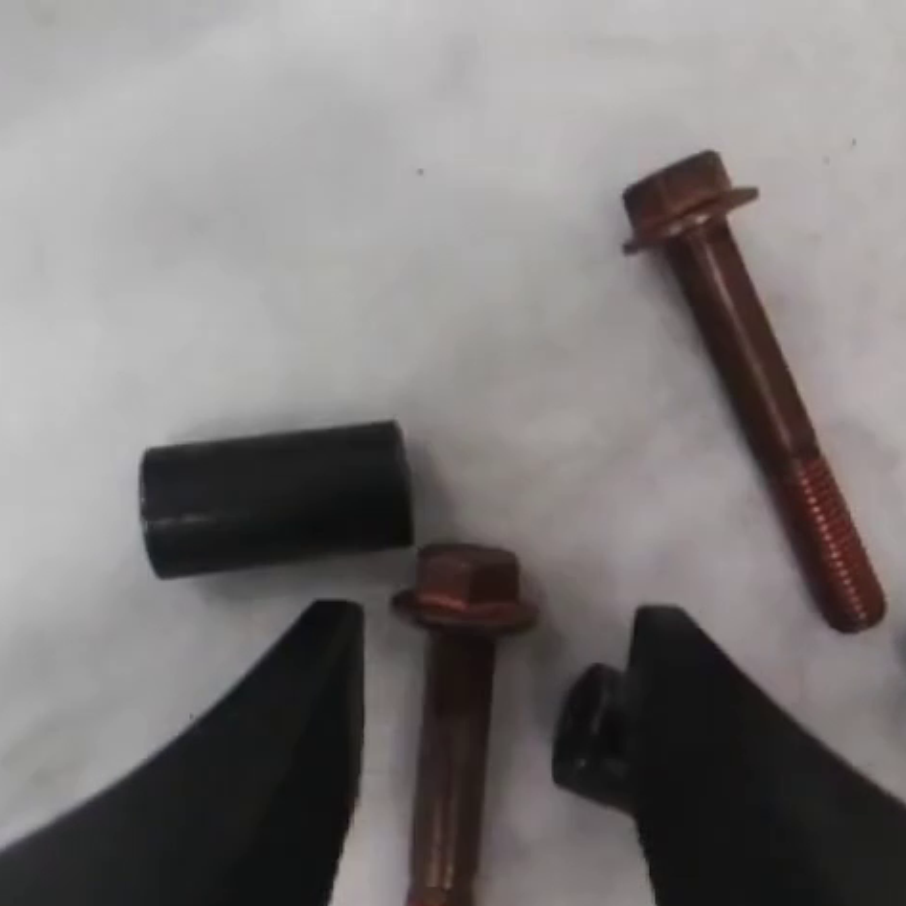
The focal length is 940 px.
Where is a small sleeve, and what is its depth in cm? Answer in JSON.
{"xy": [590, 738], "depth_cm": 13.3}
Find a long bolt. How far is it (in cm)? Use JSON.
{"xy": [753, 385], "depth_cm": 14.0}
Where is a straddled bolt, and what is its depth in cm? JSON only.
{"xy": [454, 728], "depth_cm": 13.3}
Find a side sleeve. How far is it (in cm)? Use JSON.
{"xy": [272, 498], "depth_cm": 12.5}
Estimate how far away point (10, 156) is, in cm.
13.6
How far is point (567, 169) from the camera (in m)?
0.147
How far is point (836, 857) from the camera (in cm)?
6.7
